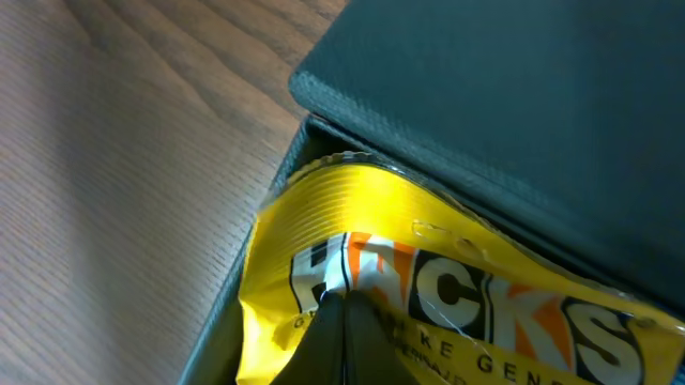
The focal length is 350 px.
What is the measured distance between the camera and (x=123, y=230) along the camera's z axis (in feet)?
0.55

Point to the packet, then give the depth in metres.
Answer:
[353,214], 0.091 metres

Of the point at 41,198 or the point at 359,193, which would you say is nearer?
the point at 359,193

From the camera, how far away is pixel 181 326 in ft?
0.54

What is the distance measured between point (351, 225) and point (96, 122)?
0.15m

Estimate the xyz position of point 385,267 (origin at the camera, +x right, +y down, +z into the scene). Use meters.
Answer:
(0.012, 0.019, 0.088)

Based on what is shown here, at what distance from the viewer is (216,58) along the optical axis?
147 millimetres

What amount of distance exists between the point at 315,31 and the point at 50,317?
0.20m

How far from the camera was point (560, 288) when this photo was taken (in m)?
0.08

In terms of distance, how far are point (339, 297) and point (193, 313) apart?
106mm

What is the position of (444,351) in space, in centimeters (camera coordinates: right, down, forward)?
(2.4, 3.7, 7.9)

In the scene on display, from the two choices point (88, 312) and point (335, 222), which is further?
point (88, 312)

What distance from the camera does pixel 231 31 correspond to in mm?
144

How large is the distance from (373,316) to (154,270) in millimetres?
130

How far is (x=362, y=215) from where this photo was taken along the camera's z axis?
0.09 metres

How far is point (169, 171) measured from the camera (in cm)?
15.8

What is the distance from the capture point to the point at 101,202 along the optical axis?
169 mm

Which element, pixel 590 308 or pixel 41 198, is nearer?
pixel 590 308
